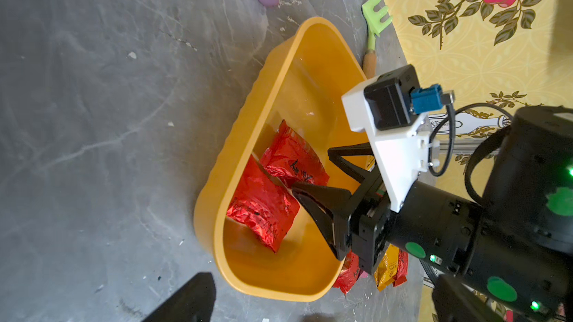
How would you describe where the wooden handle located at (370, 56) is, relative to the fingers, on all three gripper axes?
That's 0.092 meters to the right, 0.048 meters up and 0.382 meters forward.
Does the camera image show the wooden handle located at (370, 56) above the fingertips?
Yes.
